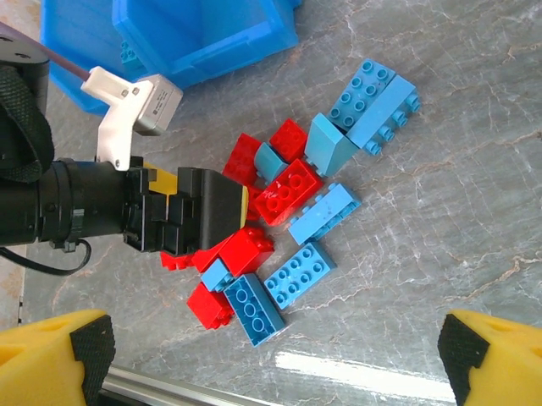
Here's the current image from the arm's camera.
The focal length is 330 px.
If a gradient fades the image to black at its bottom edge, which of the red lego @ [289, 192] or the light blue brick @ [311, 264] would be dimmed more?
The light blue brick.
If a tool sits on the right side of the blue two-by-four lego @ [330, 209] in the camera's view and pushes it sideways, will the blue two-by-four lego @ [330, 209] move away from the gripper?
No.
